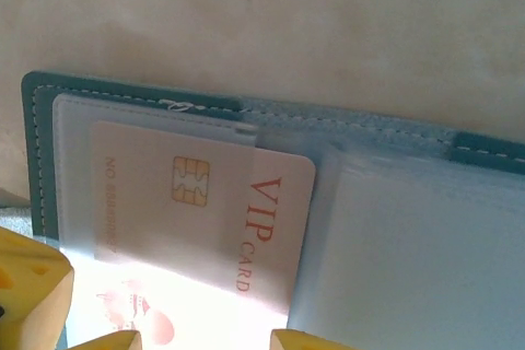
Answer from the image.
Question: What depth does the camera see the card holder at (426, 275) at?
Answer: 92 millimeters

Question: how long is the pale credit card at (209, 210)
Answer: 52 millimeters

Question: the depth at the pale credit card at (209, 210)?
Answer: 99 millimeters

